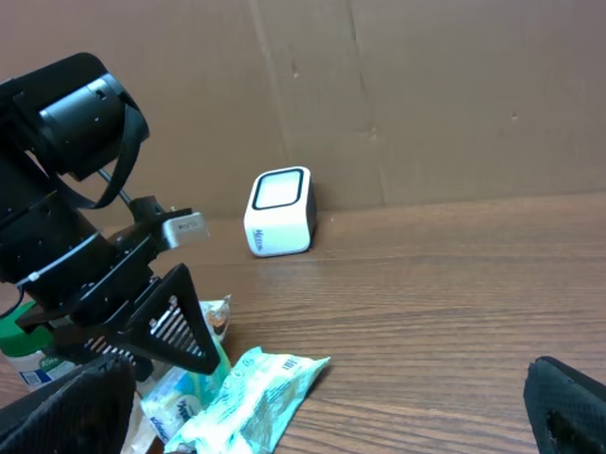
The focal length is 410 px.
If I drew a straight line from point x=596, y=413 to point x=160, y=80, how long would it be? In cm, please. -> Approx. 75.0 cm
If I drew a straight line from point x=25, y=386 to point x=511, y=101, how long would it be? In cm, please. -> Approx. 65.0 cm
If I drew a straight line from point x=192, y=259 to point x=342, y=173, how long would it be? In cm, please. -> Approx. 26.7 cm
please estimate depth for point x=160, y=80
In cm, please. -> Approx. 70.1 cm
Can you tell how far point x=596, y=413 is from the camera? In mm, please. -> Approx. 67 mm
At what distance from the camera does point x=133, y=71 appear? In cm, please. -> Approx. 71.5 cm
